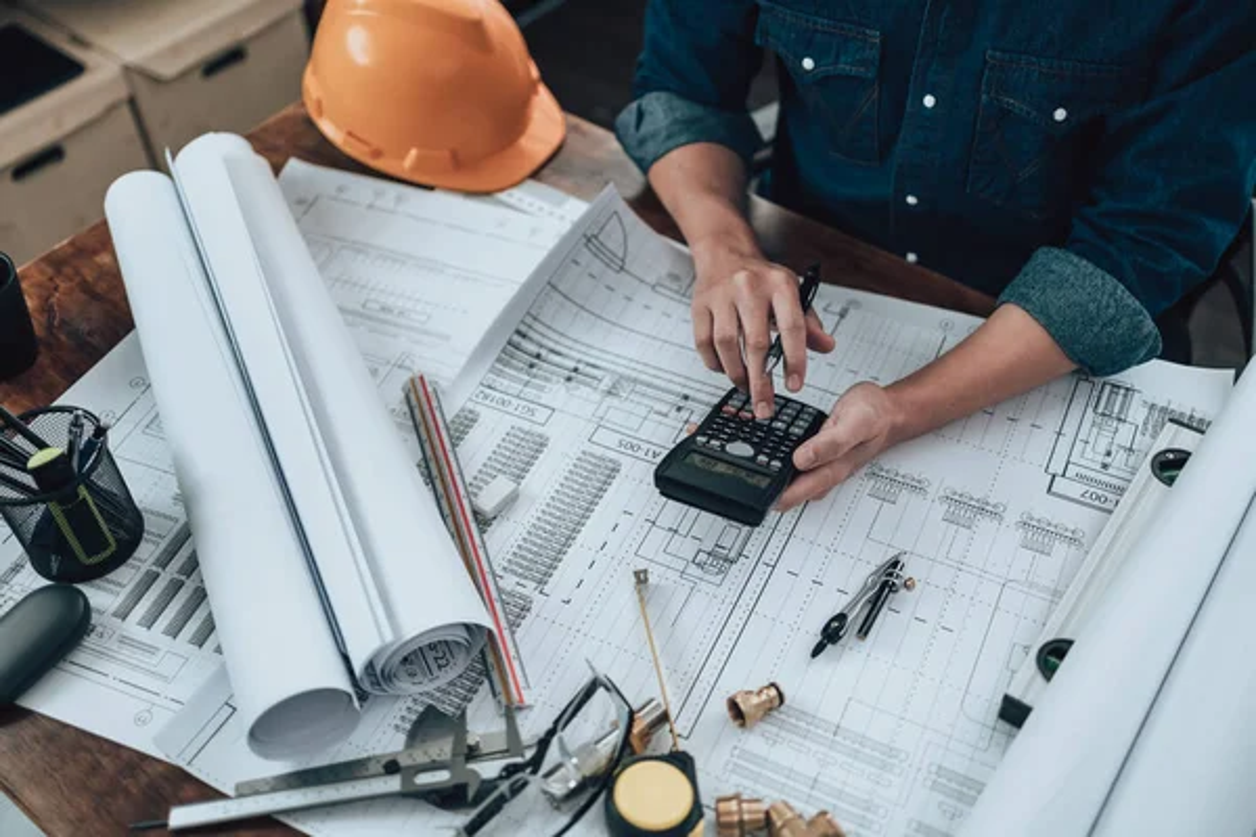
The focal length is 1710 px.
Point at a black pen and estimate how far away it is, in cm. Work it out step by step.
Pixel: (806, 302)
Opposite edges: (767, 371), (819, 264)
Apparent size = sqrt((819 - 767)**2 + (371 - 264)**2) = 119 px
Physical size ~ 10.5 cm
Depth = focal length * physical size / apparent size = 1710 * 10.5 / 119 = 150.9 cm
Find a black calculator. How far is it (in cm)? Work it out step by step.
Pixel: (737, 457)
Opposite edges: (666, 496), (819, 411)
Apparent size = sqrt((819 - 666)**2 + (496 - 411)**2) = 175 px
Physical size ~ 14.7 cm
Depth = focal length * physical size / apparent size = 1710 * 14.7 / 175 = 143.6 cm
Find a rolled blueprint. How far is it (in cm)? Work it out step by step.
Pixel: (296, 444)
Opposite edges: (183, 155), (388, 691)
Apparent size = sqrt((388 - 183)**2 + (691 - 155)**2) = 574 px
Physical size ~ 46.8 cm
Depth = focal length * physical size / apparent size = 1710 * 46.8 / 574 = 139.4 cm
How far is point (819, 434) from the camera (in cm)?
143.1
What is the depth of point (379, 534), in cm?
133.2
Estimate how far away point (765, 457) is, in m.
1.431
